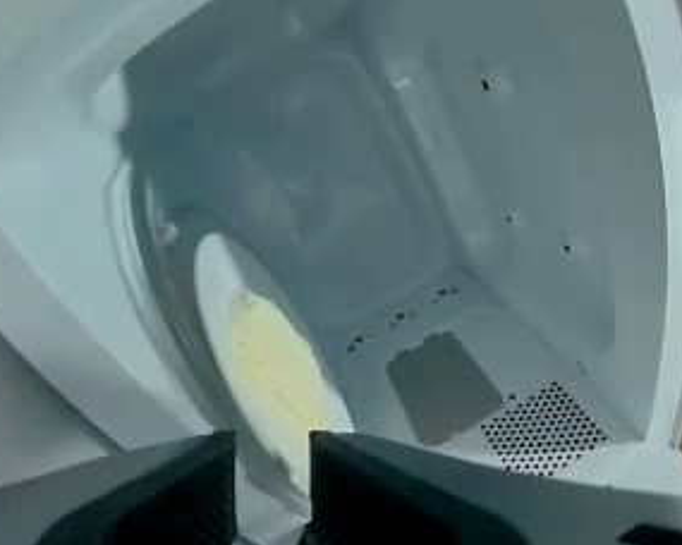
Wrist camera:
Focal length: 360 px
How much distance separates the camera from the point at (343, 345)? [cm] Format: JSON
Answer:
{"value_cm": 39.0}
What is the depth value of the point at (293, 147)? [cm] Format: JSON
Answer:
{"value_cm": 31.6}
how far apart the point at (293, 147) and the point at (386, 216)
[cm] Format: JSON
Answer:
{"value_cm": 11.5}
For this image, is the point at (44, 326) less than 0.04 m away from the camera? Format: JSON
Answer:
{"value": false}
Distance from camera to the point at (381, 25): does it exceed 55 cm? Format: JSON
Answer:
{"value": false}
